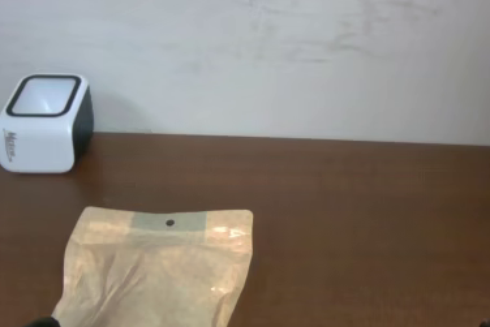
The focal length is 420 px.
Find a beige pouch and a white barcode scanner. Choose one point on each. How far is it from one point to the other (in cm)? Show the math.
Beige pouch: at (155, 265), depth ≈ 33.1 cm
White barcode scanner: at (44, 120), depth ≈ 49.1 cm
Offset in the image plane ≈ 22.1 cm
Depth offset = 49.1 − 33.1 = 16.0 cm
Total distance = √(offset in the image plane² + depth offset²) = √(22.1² + 16.0²) = 27.3 cm
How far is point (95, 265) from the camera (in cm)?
33.8
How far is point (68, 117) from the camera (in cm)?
50.0
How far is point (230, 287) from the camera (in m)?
0.314
